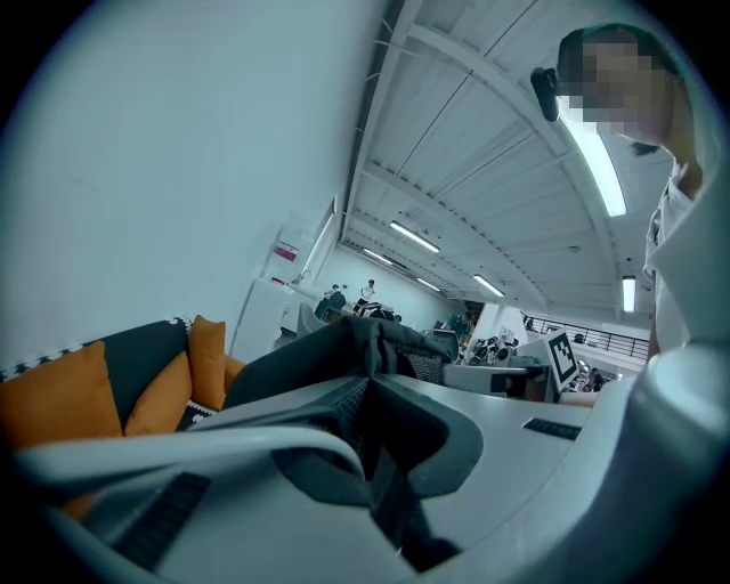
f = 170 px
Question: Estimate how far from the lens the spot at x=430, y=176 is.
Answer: Maybe 2.01 metres.

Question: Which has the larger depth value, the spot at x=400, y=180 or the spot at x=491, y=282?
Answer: The spot at x=491, y=282, it's more distant.

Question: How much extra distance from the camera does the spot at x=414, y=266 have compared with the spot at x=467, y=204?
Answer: Roughly 2.68 metres farther from the camera.

